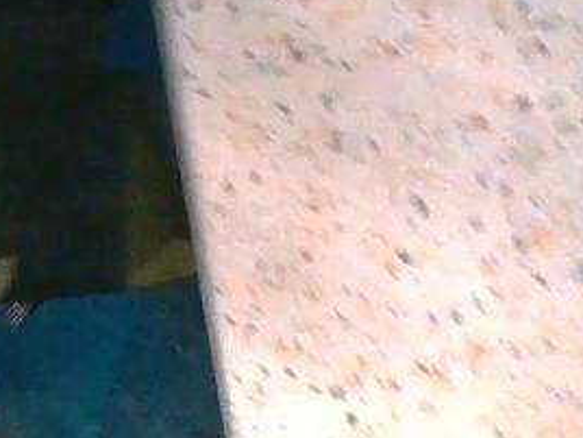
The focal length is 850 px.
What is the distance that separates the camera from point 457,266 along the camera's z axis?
17.3 cm

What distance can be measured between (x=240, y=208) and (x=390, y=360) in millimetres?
46

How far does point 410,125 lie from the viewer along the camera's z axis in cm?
17.6

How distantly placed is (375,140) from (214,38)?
0.045 metres

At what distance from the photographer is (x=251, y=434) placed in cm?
19.1

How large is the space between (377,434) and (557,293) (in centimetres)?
4.6

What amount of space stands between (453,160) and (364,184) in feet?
0.061

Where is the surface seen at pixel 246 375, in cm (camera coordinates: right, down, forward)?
(-1.0, 3.5, 19.2)

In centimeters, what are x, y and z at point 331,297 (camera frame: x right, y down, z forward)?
(0.8, 1.6, 18.3)

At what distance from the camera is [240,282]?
0.192 meters

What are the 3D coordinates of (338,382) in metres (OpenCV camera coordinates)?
(0.009, 0.034, 0.183)

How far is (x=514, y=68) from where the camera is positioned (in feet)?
0.550

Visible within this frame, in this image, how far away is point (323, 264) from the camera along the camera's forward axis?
0.603ft

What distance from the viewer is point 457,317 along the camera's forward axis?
0.173 metres

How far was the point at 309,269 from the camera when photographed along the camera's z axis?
185 mm

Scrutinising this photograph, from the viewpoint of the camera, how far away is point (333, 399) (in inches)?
7.22

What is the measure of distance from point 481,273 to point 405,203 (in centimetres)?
2.0
